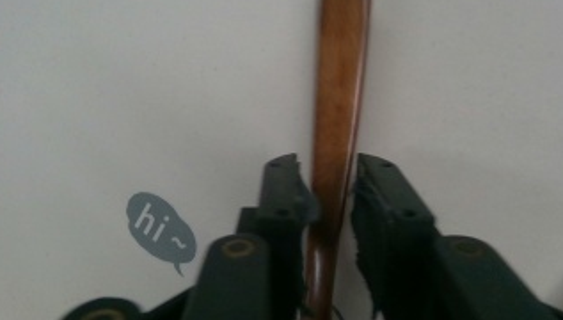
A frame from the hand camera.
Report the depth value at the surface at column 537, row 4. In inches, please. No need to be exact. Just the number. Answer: 4
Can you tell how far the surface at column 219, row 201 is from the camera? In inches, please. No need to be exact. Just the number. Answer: 5
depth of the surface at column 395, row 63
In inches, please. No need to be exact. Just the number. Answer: 5
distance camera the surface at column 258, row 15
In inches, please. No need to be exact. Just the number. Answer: 5
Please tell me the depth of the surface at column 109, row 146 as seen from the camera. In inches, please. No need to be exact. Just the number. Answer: 6
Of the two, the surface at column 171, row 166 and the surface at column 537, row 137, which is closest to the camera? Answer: surface at column 537, row 137
